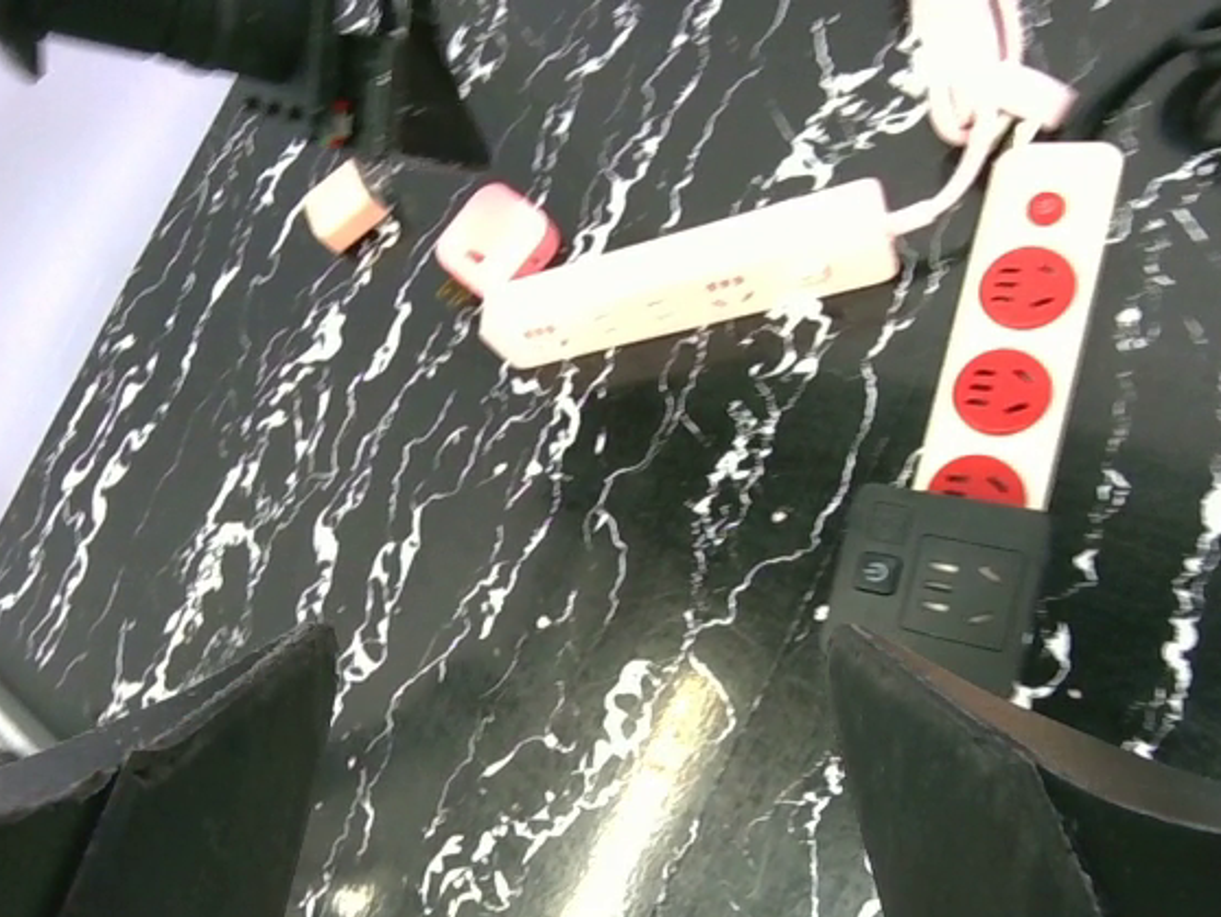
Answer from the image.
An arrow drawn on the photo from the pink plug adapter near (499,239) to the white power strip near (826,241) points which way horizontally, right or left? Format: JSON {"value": "right"}
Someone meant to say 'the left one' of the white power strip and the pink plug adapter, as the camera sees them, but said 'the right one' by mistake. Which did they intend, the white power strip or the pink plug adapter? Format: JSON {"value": "the pink plug adapter"}
